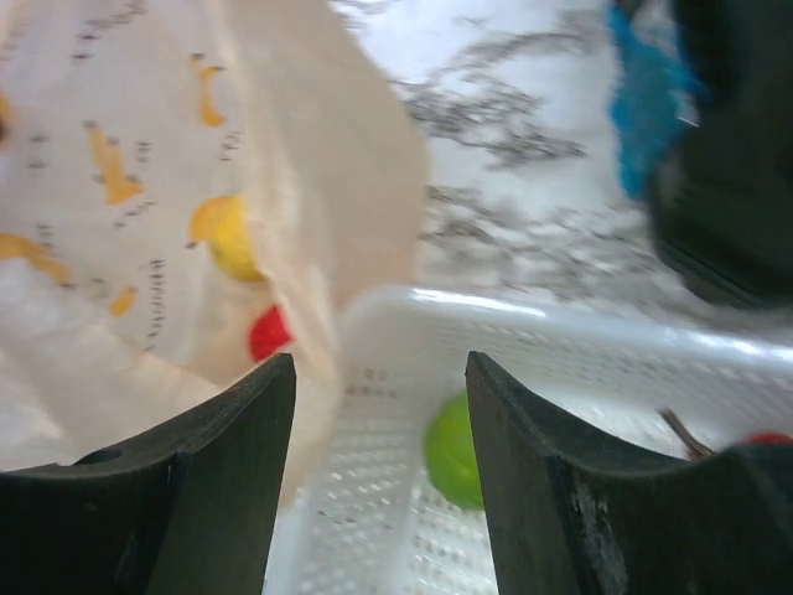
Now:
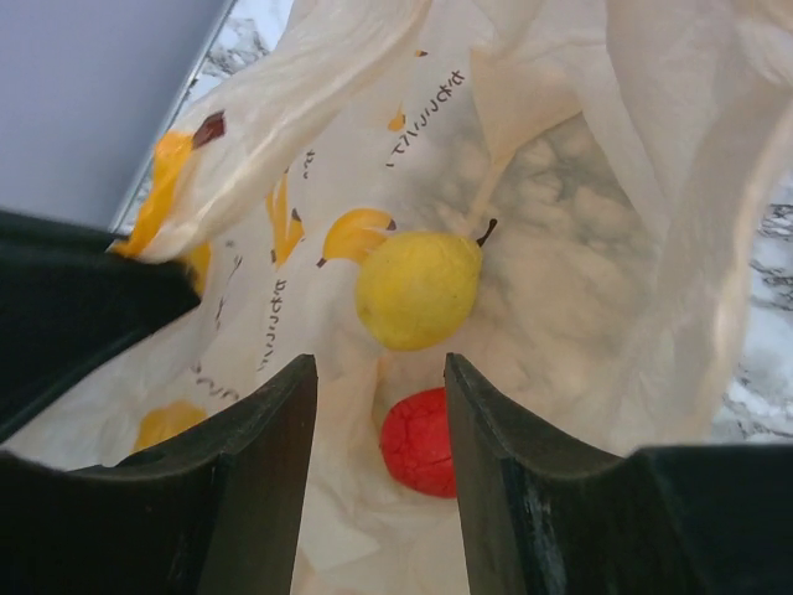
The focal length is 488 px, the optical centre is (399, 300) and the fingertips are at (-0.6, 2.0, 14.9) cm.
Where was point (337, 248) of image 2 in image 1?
[201, 231]
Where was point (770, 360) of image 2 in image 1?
[510, 201]
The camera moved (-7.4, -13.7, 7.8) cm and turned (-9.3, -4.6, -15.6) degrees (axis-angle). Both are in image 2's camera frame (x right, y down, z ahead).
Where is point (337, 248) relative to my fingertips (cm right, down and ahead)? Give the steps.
Match in image 1: (201, 231)
Lens distortion: small
Without the rotation = (201, 231) rotated by (9.3, 4.6, 15.6) degrees = (274, 104)
Shift in y = 104 - 248 = -144 px
Pixels from centre = 104 - 300 = -196 px
Depth = (focal length * move down - pixels from centre * move ahead) / shift = (488 * (-13.7) - (-196) * 7.8) / (-144) = (-6685.6 - (-1528.8)) / (-144) = -5156.8 / (-144) = 35.8 cm
Right of the camera = (x - centre x) * depth / focal length = (337 - 399) * 35.8 / 488 = -4.5 cm
Down from the camera = (y - centre y) * depth / focal length = (248 - 300) * 35.8 / 488 = -3.8 cm
Offset = (right, down, depth) - fingertips = (-4.5, -3.8, 35.8) - (-0.6, 2.0, 14.9) = (-3.9, -5.8, 20.9) cm
Would closing now pinch that exact spot? no
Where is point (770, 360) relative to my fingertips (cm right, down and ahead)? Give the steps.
Match in image 1: (510, 201)
Lens distortion: small
Without the rotation = (510, 201) rotated by (9.3, 4.6, 15.6) degrees = (593, 155)
Shift in y = 155 - 360 = -205 px
Pixels from centre = 155 - 300 = -145 px
Depth = (focal length * move down - pixels from centre * move ahead) / shift = (488 * (-13.7) - (-145) * 7.8) / (-205) = (-6685.6 - (-1131)) / (-205) = -5554.6 / (-205) = 27.1 cm
Right of the camera ≈ 20.9 cm
Down from the camera ≈ 3.4 cm
Offset = (right, down, depth) - fingertips = (20.9, 3.4, 27.1) - (-0.6, 2.0, 14.9) = (21.5, 1.4, 12.2) cm
Would closing now pinch that exact spot? no
